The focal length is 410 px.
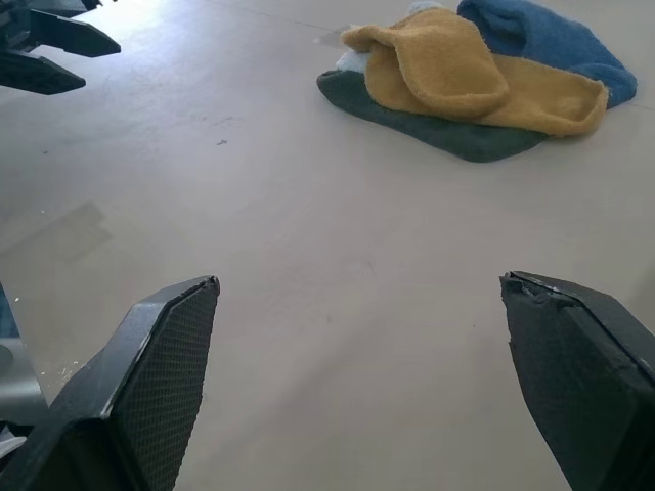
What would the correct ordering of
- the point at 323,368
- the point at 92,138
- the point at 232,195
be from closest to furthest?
the point at 323,368 < the point at 232,195 < the point at 92,138

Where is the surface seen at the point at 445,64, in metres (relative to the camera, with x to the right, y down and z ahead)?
(0.080, -0.117, 0.261)

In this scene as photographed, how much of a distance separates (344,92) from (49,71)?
0.22m

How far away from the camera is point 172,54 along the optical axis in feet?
1.44

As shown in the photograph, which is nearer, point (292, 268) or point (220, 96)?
point (292, 268)

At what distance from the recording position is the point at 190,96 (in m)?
0.36

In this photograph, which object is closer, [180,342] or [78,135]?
[180,342]

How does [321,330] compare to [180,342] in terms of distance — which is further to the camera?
[321,330]

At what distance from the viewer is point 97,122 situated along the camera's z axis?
0.35 meters

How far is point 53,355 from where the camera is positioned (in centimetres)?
19.5

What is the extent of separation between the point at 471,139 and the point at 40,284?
0.900 ft

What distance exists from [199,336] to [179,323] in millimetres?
12

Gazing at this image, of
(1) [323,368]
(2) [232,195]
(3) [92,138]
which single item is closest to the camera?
(1) [323,368]

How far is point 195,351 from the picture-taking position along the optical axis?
0.09 m

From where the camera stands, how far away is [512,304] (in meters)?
0.09

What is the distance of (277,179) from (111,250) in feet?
0.36

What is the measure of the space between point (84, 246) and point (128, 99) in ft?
0.62

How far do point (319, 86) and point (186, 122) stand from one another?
112 mm

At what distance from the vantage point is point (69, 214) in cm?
26.9

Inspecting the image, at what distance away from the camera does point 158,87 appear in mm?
383

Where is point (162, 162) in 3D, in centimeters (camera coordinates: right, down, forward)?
(-11.7, -6.1, 29.4)

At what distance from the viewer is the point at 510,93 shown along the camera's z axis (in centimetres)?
27.0

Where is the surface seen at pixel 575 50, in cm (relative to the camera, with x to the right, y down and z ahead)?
(18.6, -14.4, 29.4)
